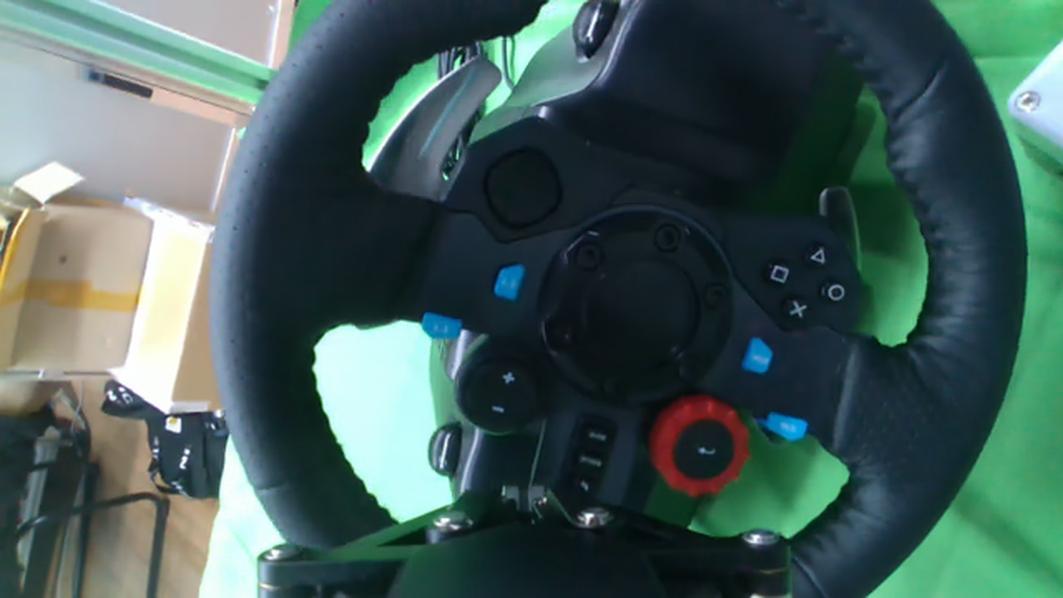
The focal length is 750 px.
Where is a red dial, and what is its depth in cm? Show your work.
Position in the image: (700, 434)
Edges: (670, 406), (728, 483)
Apparent span = √((728 - 670)² + (483 - 406)²) = 96 px
True span ≈ 3.5 cm
Depth = focal length × true span / apparent span = 750 × 3.5 / 96 = 27.3 cm
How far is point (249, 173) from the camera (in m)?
0.221
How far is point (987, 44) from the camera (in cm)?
35.0
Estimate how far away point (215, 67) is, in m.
0.531
